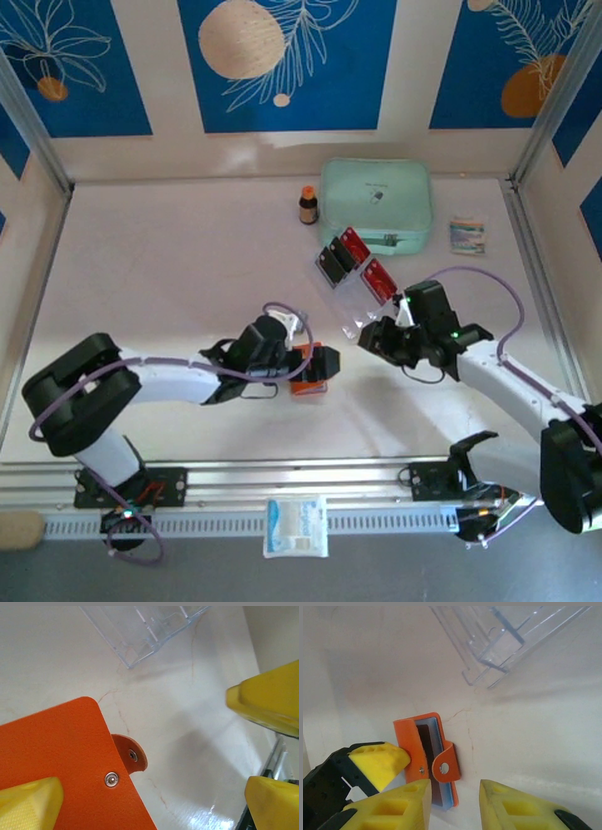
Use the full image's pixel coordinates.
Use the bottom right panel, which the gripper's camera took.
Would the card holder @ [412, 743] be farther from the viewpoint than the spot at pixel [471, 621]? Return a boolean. True
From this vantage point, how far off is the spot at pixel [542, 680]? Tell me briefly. That's 12.8 cm.
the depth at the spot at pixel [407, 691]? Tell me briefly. About 22.5 cm from the camera.
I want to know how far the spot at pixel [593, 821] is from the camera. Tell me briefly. The depth is 12.2 cm.
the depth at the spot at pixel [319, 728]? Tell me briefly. Looks like 49.4 cm.
